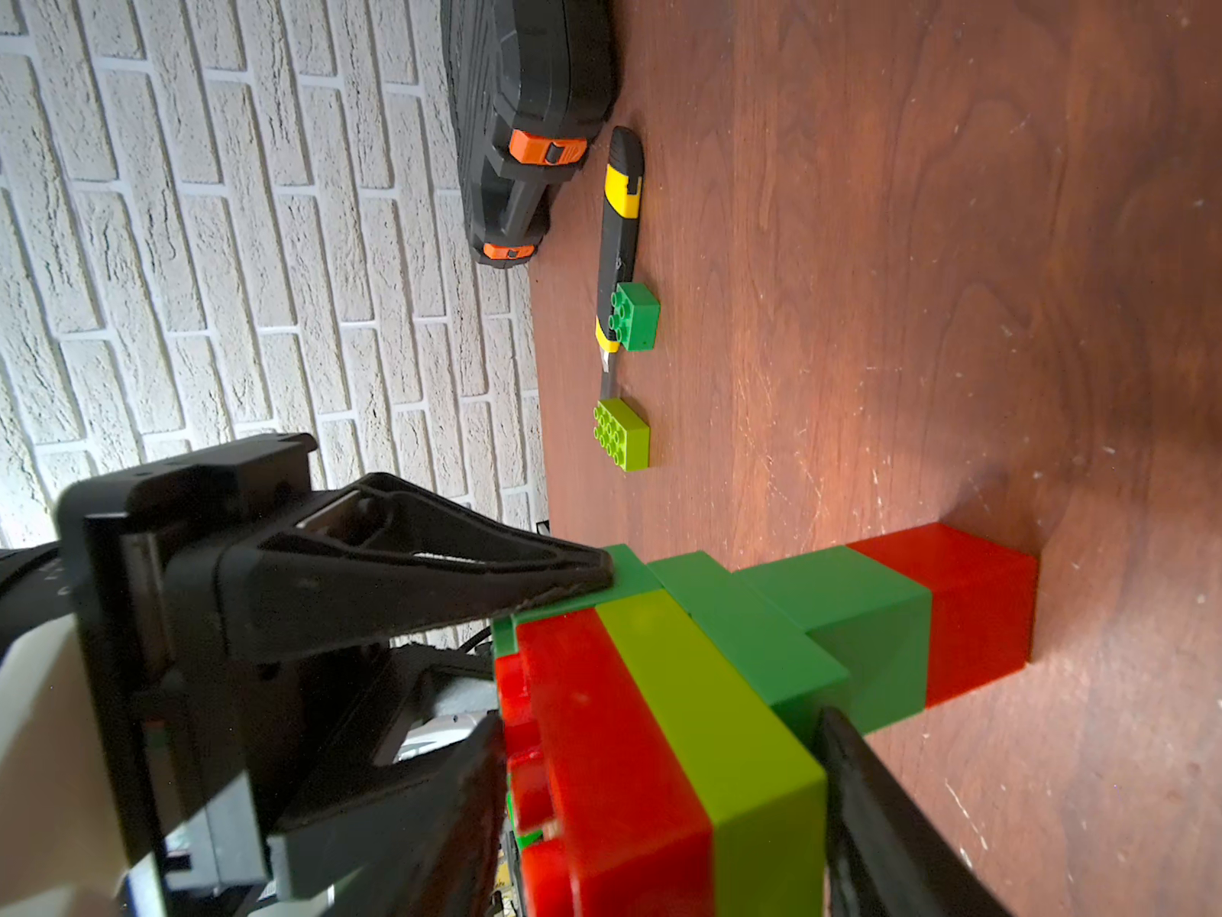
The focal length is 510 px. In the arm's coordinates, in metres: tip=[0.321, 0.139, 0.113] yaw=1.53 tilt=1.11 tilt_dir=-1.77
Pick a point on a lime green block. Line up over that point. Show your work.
Lime green block: at (671, 690)
Where the gripper would land: (901, 641)
Error right in the image ≈ 0.000 m
Error up in the image ≈ 0.010 m, after correcting for the viewing angle (in raw pixels, the point is below the landing spot)
Image right, in the arm's axes = (cos(yaw), sin(yaw)) = (cos(1.53), sin(1.53)) = (0.041, 0.999)
Image up, in the arm's axes = (-sin(yaw), cos(yaw)) = (-0.999, 0.041)
Move = error right · image right + error up · image up = 0.000 · (0.041, 0.999) + 0.010 · (-0.999, 0.041) = (-0.010, 0.000) m
New position = tip + move = (0.321, 0.139) + (-0.010, 0.000) = (0.311, 0.139) m
Distance to move = √((-0.010)² + 0.000²) = 0.010 m
Lined up before moving (within 0.02 m)? 0.010 < 0.02, so yes
